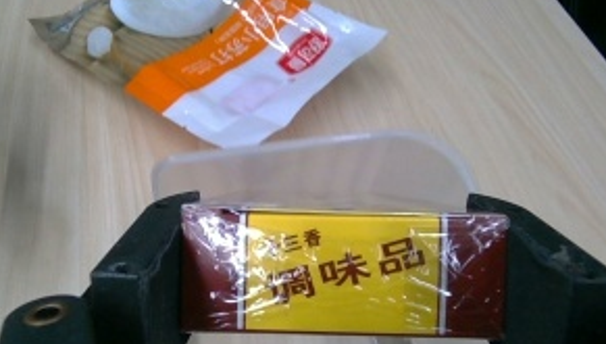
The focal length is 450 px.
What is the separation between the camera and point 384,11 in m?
0.394

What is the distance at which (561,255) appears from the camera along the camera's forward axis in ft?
0.239

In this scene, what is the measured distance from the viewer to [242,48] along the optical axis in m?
0.307

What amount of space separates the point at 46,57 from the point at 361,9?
24.9 centimetres

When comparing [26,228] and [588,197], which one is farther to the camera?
[588,197]

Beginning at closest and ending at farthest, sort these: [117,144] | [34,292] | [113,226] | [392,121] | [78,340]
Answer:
[78,340] < [34,292] < [113,226] < [117,144] < [392,121]

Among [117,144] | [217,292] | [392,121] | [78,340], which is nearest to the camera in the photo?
[78,340]

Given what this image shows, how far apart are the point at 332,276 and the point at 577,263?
0.039 meters

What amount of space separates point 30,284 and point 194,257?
19.9cm

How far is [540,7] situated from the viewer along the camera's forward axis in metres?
0.425

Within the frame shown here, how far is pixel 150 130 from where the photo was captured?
0.965 feet

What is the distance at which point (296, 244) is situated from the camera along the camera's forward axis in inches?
3.15

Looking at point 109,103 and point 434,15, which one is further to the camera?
point 434,15

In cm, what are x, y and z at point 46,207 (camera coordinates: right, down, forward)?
(-14.8, 2.0, 25.5)

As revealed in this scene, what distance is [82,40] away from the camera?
301mm

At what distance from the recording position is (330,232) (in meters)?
0.080

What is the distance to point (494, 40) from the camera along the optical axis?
15.37 inches

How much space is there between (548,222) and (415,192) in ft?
0.447

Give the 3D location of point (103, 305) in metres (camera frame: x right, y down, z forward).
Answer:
(-0.029, 0.020, 0.065)

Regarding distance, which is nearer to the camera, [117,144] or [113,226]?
[113,226]

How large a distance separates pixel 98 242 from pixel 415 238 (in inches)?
8.49

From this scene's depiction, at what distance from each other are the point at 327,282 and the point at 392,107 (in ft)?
0.876

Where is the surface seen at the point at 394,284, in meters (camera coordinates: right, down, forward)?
(0.016, 0.020, 0.080)
